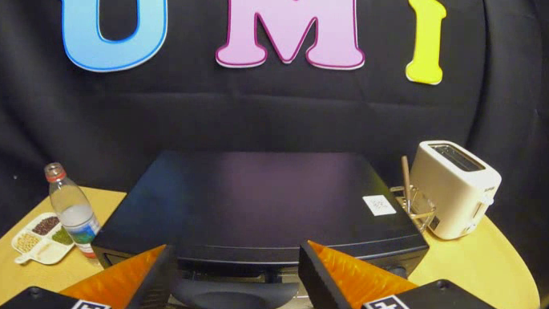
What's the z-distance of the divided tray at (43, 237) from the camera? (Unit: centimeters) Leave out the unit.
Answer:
34.5
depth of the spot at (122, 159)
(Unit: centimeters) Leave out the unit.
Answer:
60.4
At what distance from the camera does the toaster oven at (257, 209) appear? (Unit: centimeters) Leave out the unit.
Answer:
26.6
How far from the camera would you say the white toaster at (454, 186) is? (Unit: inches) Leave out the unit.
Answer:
16.3
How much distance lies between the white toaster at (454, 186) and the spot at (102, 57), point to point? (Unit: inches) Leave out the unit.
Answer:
32.5
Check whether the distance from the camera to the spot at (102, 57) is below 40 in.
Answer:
Yes
